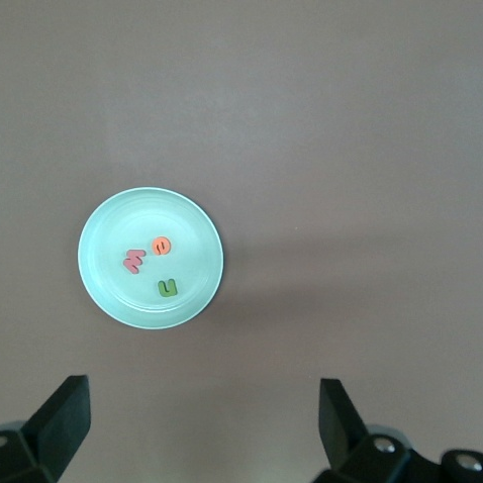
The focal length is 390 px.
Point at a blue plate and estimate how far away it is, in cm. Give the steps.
Pixel: (149, 245)
Edge pixels: (78, 258), (222, 258)
Apparent size = 222 − 78 = 144 px
True size ≈ 19.8 cm
Distance = focal length × true size / apparent size = 390 × 19.8 / 144 = 53.6 cm
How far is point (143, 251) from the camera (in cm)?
55.0
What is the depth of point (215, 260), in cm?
54.0
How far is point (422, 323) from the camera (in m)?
0.570
